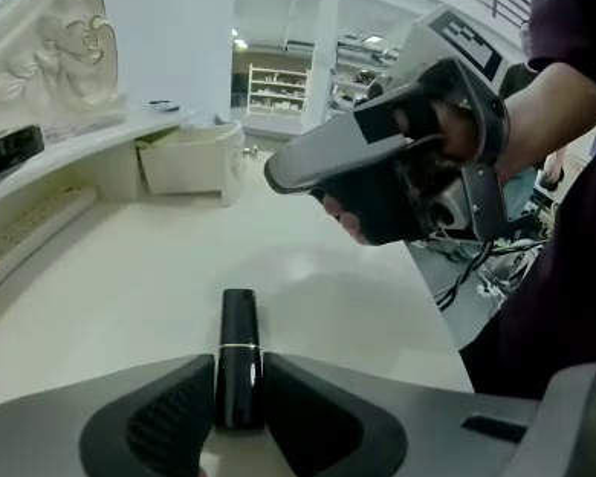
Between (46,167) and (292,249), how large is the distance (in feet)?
0.64

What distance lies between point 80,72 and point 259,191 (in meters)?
0.28

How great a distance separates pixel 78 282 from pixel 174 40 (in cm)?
70.3

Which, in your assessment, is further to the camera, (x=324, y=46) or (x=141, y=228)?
(x=324, y=46)

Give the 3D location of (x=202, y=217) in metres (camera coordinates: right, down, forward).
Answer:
(-0.097, -0.022, 0.223)

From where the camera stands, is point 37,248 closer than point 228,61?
Yes

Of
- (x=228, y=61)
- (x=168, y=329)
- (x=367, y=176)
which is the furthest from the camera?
(x=228, y=61)

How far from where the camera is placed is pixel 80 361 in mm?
81

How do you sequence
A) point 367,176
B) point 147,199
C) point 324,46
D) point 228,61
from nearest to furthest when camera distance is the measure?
1. point 367,176
2. point 147,199
3. point 228,61
4. point 324,46

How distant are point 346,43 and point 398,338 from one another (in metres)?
3.92

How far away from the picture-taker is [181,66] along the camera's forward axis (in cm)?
54.9

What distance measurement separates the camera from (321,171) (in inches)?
5.08

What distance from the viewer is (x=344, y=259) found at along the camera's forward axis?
0.688 ft

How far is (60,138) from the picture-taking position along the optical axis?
0.10 meters

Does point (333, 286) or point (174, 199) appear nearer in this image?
point (333, 286)

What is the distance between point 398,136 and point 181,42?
756 millimetres

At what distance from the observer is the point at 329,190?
0.15 m

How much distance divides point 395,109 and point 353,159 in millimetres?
41

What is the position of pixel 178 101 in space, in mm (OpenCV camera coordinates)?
(-342, -424, 579)

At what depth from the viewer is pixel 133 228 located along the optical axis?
18.4 cm

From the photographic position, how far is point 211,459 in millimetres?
69

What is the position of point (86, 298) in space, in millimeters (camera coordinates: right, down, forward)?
(-140, 42, 112)

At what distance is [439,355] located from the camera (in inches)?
5.59
